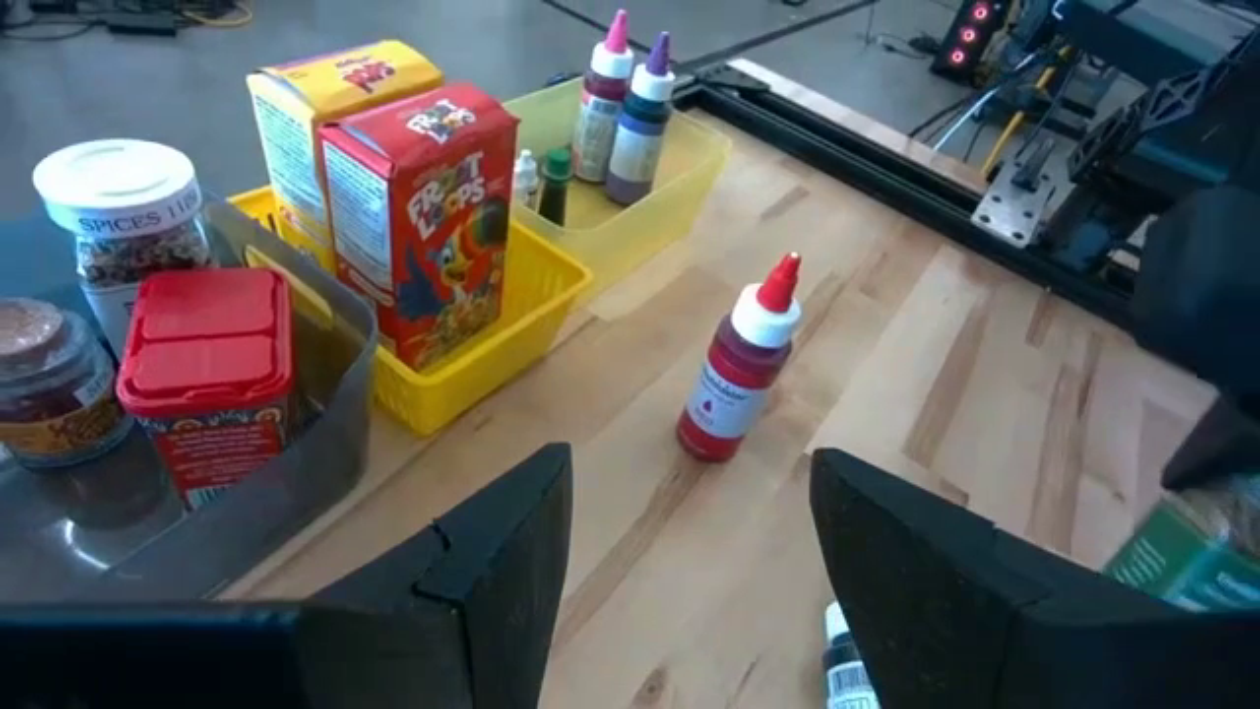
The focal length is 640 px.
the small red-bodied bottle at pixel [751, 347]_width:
32 mm
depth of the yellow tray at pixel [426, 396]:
263 mm
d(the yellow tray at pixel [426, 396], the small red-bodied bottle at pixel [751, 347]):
138 mm
